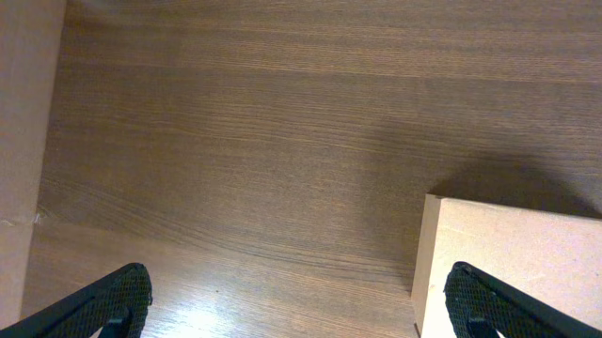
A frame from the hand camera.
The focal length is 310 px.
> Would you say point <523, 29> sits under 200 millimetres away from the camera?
no
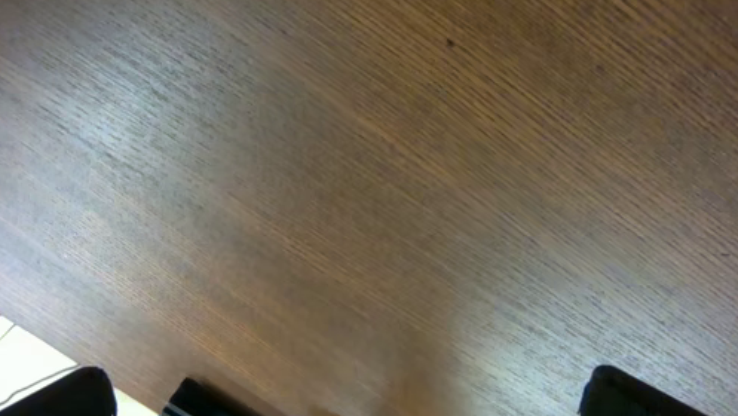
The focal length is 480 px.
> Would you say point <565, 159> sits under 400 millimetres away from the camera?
yes
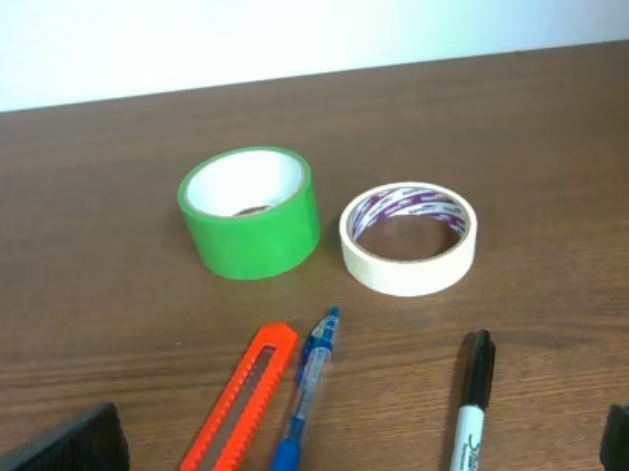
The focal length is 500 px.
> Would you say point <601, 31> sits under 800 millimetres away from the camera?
yes
